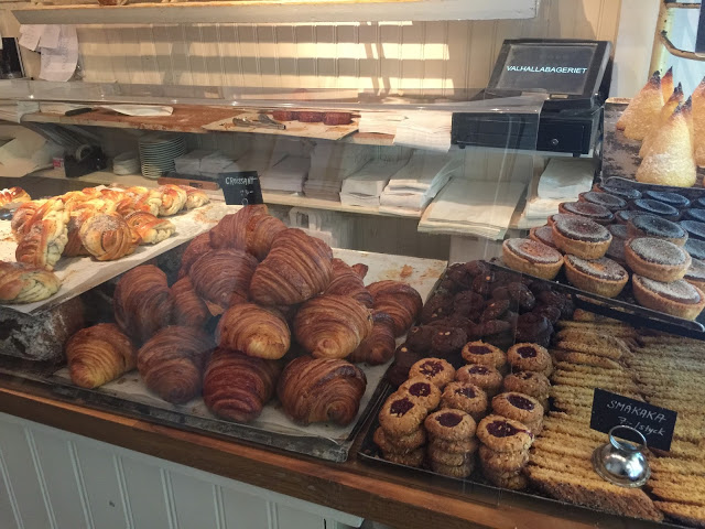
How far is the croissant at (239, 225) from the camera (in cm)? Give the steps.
Edges: (211, 246), (266, 206)
Actual span ~ 13.3 cm
Apparent span = sqrt((266 - 211)**2 + (246 - 206)**2) = 68 px
Focal length ~ 570 px
Depth = focal length * actual span / apparent span = 570 * 13.3 / 68 = 111.5 cm
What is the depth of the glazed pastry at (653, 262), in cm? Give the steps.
Edges: (624, 248), (688, 269)
Actual span ~ 11.3 cm
Apparent span = sqrt((688 - 624)**2 + (269 - 248)**2) = 67 px
Depth = focal length * actual span / apparent span = 570 * 11.3 / 67 = 96.1 cm
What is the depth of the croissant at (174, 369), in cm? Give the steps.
Edges: (174, 325), (174, 404)
Actual span ~ 14.0 cm
Apparent span = 404 - 325 = 79 px
Depth = focal length * actual span / apparent span = 570 * 14.0 / 79 = 101.0 cm
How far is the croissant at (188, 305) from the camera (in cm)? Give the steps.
Edges: (174, 283), (203, 327)
Actual span ~ 9.8 cm
Apparent span = sqrt((203 - 174)**2 + (327 - 283)**2) = 53 px
Depth = focal length * actual span / apparent span = 570 * 9.8 / 53 = 105.4 cm
